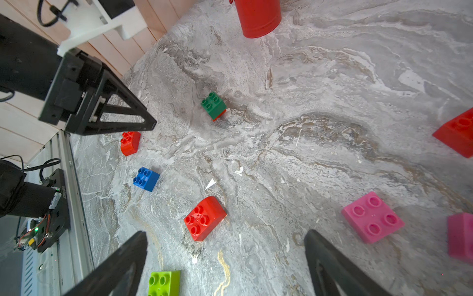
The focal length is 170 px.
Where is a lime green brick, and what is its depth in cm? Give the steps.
Position in the image: (165, 281)
Edges: (148, 283), (179, 283)
Size in the image = 179 − 148 = 31 px
Physical size ≈ 3.7 cm
Depth = focal length × physical size / size in the image = 170 × 3.7 / 31 = 20.3 cm
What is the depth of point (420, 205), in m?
0.159
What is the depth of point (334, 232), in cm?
17.5
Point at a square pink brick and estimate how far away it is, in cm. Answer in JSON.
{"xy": [368, 214], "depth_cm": 15.6}
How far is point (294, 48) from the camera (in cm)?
32.2
